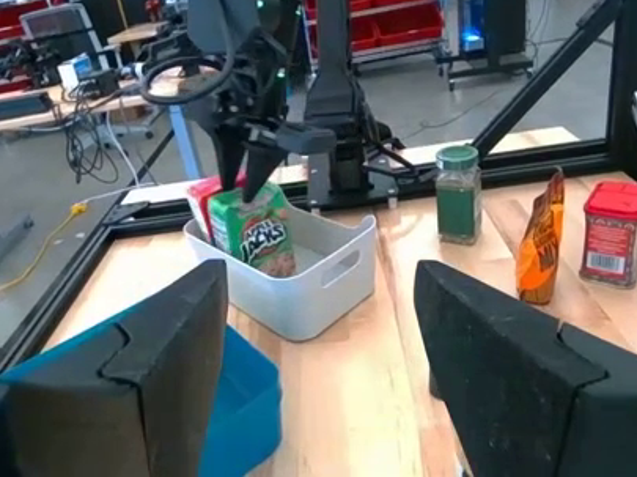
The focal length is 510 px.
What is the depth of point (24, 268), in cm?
259.1
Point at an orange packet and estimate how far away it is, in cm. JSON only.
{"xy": [537, 262], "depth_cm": 46.1}
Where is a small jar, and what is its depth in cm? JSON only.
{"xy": [456, 184], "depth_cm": 56.2}
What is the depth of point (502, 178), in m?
0.70
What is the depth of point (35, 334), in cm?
56.8
